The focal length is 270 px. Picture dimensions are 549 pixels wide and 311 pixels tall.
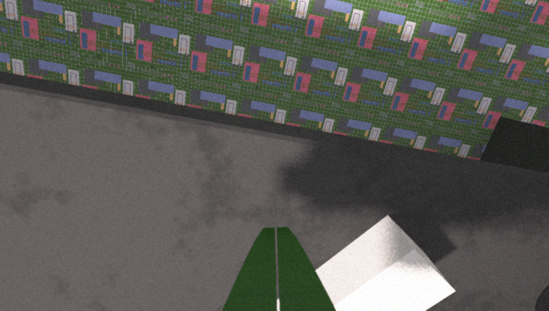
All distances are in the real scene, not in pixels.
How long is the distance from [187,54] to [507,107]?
0.997 m

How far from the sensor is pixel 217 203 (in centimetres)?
13.9

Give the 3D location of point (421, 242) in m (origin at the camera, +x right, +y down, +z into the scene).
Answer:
(0.083, 0.049, 0.150)

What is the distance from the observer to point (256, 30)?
749 millimetres

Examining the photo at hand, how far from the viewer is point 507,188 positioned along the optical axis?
139mm

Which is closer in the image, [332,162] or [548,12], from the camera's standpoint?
[332,162]

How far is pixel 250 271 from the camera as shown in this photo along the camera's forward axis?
3.34 inches

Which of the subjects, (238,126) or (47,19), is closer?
(238,126)

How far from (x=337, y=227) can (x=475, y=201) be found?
74 millimetres

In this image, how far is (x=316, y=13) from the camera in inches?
29.01

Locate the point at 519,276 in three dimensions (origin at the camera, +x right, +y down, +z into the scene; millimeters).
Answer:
(147, 73, 159)

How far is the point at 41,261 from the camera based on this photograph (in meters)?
0.149

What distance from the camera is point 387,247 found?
12.8 centimetres

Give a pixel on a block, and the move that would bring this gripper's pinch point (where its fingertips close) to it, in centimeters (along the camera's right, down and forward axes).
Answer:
[382,273], offset (4.9, 2.2, 1.0)

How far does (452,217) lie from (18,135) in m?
0.223

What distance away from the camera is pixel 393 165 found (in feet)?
0.439

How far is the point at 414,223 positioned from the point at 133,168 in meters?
0.151
